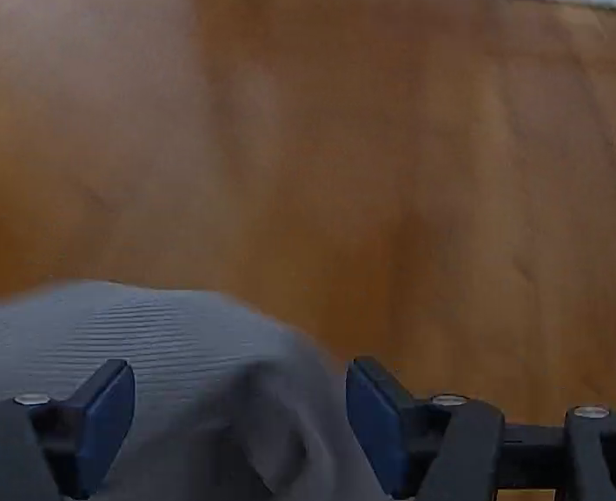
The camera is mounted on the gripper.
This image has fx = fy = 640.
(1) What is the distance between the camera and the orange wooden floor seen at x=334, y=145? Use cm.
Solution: I'd estimate 70.0 cm.
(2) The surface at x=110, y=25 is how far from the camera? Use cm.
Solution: Around 97.1 cm.
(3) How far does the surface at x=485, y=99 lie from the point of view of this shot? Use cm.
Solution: It's about 76.2 cm away.
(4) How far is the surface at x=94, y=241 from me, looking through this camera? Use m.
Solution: It's 0.605 m away.
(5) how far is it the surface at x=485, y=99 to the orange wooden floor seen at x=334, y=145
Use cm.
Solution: Straight line: 20.9 cm.
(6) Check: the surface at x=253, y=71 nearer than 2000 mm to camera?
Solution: Yes
